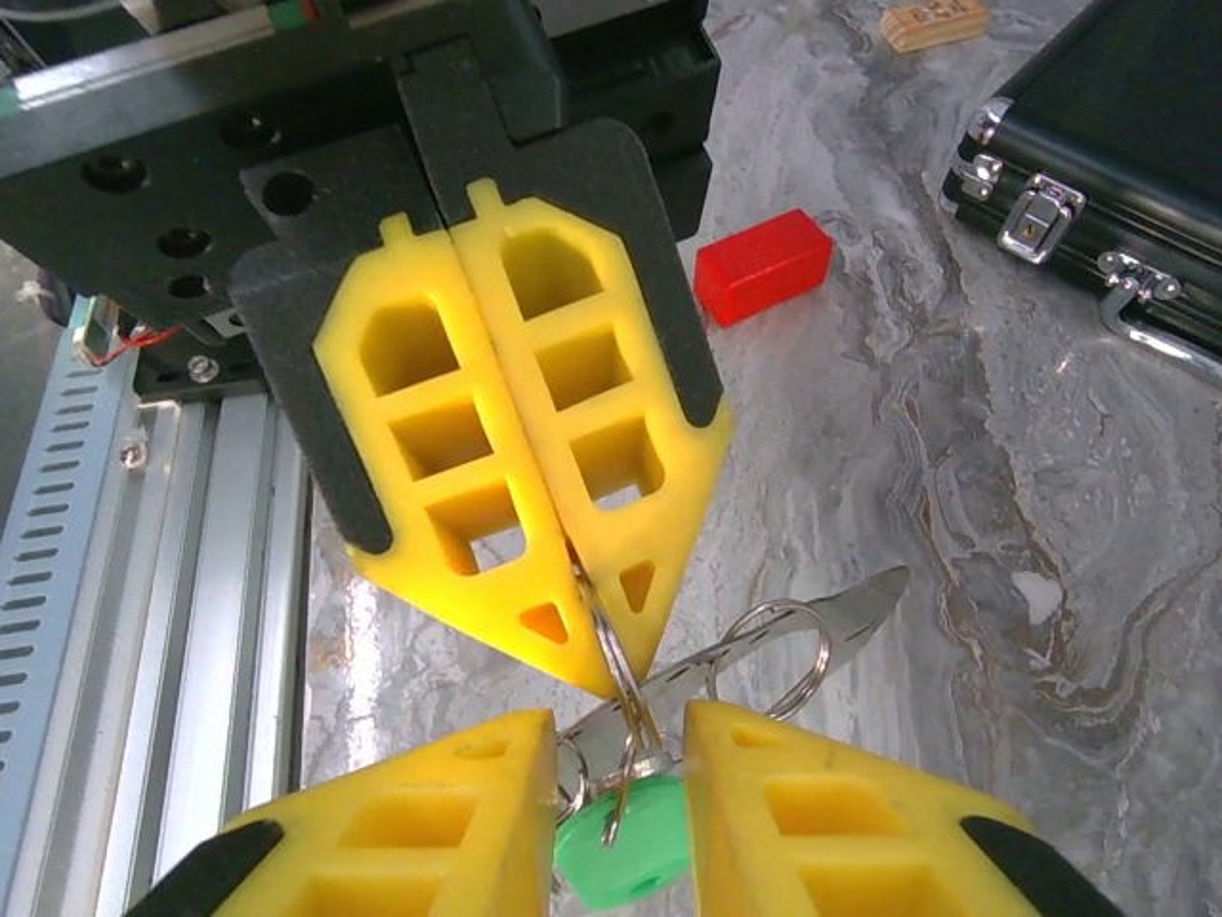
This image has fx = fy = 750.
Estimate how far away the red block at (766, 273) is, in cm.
36.6
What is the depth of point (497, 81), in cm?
9.0
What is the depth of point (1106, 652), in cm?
28.2
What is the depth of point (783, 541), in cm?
31.0
